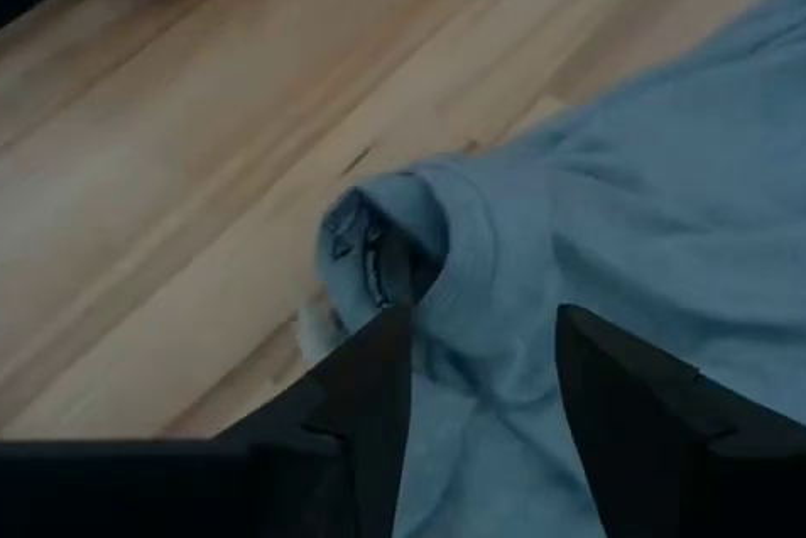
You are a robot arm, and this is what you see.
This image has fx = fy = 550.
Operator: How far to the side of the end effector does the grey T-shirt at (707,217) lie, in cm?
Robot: 12.7 cm right.
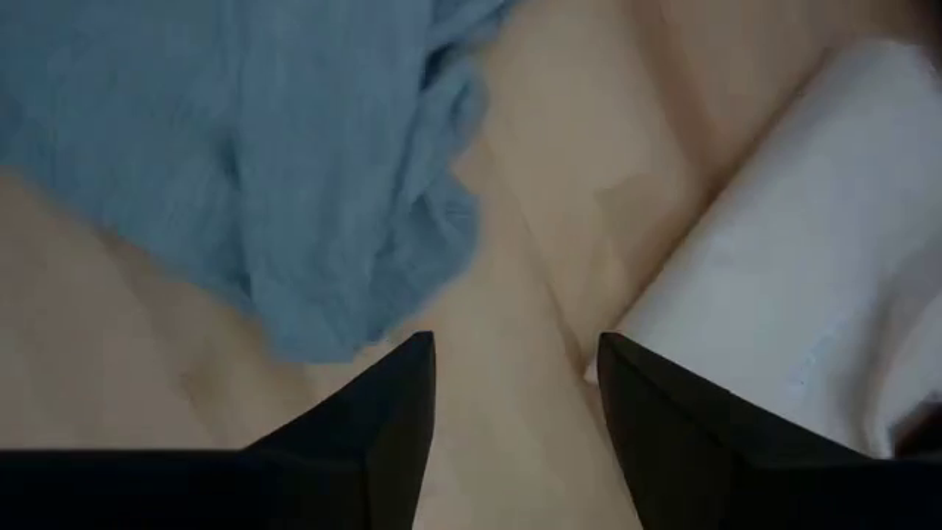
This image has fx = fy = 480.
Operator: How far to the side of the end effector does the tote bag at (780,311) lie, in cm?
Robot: 16.4 cm right.
